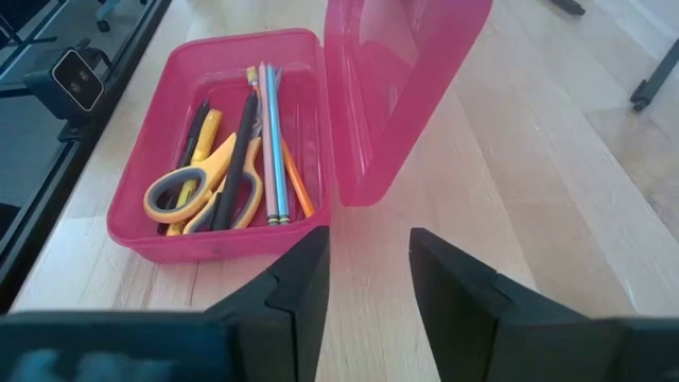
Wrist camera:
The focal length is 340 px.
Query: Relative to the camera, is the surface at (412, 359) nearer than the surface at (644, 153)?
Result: yes
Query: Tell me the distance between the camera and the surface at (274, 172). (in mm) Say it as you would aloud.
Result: two hundred fifty-two millimetres
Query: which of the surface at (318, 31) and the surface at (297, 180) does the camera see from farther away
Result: the surface at (318, 31)
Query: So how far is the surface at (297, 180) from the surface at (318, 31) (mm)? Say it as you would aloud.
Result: two hundred twenty-eight millimetres
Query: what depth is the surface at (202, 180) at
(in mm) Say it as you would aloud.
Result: two hundred forty-eight millimetres
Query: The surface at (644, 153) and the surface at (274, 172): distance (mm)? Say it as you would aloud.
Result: two hundred seventy-four millimetres
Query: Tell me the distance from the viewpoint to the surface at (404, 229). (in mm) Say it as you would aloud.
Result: two hundred thirty millimetres
